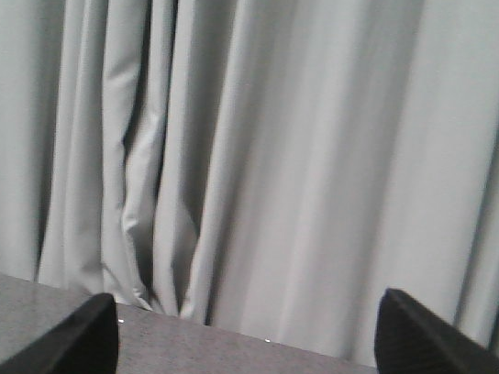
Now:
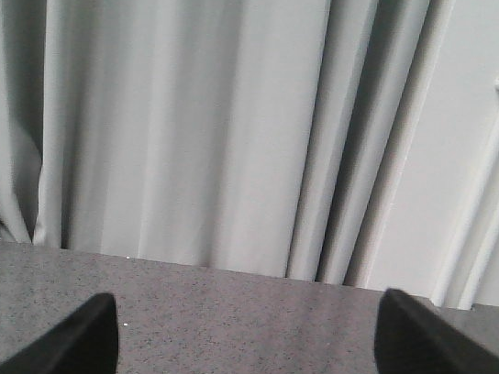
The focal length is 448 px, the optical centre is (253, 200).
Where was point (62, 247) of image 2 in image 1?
[206, 323]
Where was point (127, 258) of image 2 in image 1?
[267, 341]
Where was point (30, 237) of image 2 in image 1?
[178, 311]
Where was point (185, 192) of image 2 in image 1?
[330, 276]
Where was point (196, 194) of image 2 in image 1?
[342, 280]
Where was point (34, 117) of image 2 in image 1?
[194, 198]
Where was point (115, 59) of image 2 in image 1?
[270, 145]
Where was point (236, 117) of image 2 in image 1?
[387, 201]
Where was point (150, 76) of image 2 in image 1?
[303, 160]
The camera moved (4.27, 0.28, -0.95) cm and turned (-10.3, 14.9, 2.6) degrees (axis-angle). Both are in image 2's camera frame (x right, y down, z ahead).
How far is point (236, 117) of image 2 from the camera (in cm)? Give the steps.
In image 1: (387, 201)
Lens distortion: small
Without the rotation = (387, 201) rotated by (10.3, -14.9, -2.6) degrees = (266, 118)
Disparity in x = 266 − 236 = 30 px
Pixels from centre = 266 − 253 = 13 px
Depth = (focal length × move right − pixels from centre × move ahead) / disparity = (448 × 4.27 − 13 × (-0.95)) / 30 = (1912.96 − (-12.35)) / 30 = 1925.31 / 30 = 64.2 cm
